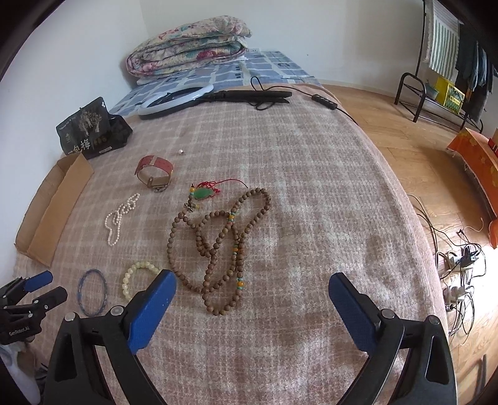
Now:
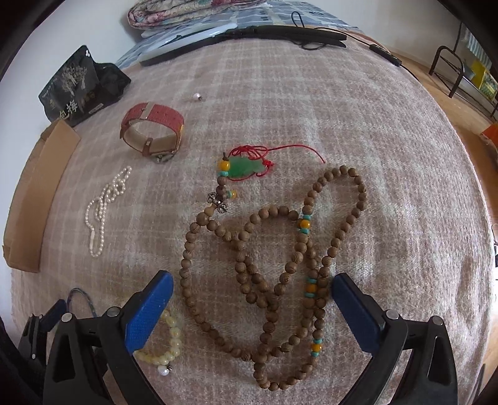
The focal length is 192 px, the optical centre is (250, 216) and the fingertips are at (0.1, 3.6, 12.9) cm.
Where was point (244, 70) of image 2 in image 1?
[212, 132]
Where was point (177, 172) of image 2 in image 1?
[168, 196]
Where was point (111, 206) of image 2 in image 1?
[125, 216]
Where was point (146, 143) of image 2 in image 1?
[150, 180]
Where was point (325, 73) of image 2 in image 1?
[264, 130]
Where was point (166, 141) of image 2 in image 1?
[162, 179]
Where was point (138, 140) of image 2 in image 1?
[145, 177]
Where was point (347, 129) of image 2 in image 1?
[267, 167]
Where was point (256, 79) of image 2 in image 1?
[218, 139]
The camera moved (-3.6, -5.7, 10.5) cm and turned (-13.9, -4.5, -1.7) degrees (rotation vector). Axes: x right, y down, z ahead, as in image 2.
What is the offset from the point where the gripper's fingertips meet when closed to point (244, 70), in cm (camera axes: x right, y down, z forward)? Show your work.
In image 1: (212, 132)
Lens distortion: too large to triangulate
Depth by eye ≈ 19.3 cm
Right of the camera ≈ -0.8 cm
Down from the camera ≈ -18.7 cm
Offset = (right, down, depth) − fingertips = (-0.8, -18.7, 19.3) − (0.1, 3.6, 12.9) = (-0.9, -22.3, 6.4) cm
Would closing now pinch that exact spot? no
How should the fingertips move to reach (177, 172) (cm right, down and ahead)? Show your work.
In image 1: (168, 196)
Lens distortion: small
Without the rotation = (168, 196) rotated by (13.9, 4.5, 1.7) degrees = (183, 146)
Shift in y = 146 − 172 = -26 px
Pixels from centre = 146 − 216 = -70 px
Depth = (focal length × move down − pixels from centre × move ahead) ÷ shift = (192 × (-5.7) − (-70) × 10.5) ÷ (-26) = (-1094.4 − (-735)) ÷ (-26) = -359.4 ÷ (-26) = 13.8 cm
Right of the camera ≈ -5.6 cm
Down from the camera ≈ -3.4 cm
Offset = (right, down, depth) − fingertips = (-5.6, -3.4, 13.8) − (0.1, 3.6, 12.9) = (-5.7, -7.0, 0.9) cm
Would closing now pinch that exact spot? no
